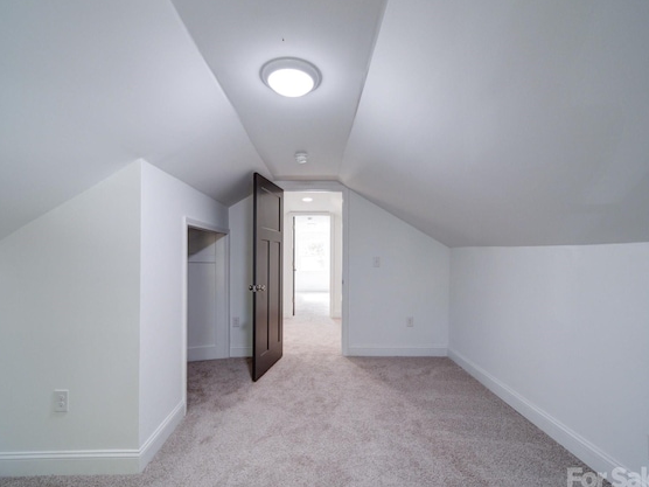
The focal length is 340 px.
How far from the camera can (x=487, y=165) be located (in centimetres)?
183

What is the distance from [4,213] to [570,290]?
127 inches

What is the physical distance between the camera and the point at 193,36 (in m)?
1.37

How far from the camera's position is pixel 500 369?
9.57ft

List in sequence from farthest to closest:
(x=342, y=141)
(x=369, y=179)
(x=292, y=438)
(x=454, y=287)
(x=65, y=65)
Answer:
1. (x=454, y=287)
2. (x=369, y=179)
3. (x=342, y=141)
4. (x=292, y=438)
5. (x=65, y=65)

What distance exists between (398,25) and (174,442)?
2.57m

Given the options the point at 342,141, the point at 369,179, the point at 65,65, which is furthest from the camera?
the point at 369,179

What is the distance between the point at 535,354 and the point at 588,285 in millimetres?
713

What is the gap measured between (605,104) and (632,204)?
598 mm

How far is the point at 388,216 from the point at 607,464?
2854 millimetres

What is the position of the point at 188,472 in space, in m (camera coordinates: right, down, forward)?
(-0.76, 1.28, 1.82)

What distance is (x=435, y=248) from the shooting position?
413 cm

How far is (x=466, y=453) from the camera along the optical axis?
2035 mm

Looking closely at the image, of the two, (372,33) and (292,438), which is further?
(292,438)

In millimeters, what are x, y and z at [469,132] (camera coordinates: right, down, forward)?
(692, -527, 1661)

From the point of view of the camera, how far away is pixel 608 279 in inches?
74.6

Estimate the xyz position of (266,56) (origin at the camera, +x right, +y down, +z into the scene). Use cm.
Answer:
(-26, -83, 153)

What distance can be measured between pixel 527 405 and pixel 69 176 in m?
3.28

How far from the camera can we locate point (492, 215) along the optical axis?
7.91 feet

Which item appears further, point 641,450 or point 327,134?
point 327,134

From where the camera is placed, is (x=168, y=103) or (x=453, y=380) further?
(x=453, y=380)

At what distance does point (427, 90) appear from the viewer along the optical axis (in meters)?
1.53

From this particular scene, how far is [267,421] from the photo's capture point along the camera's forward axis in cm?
241
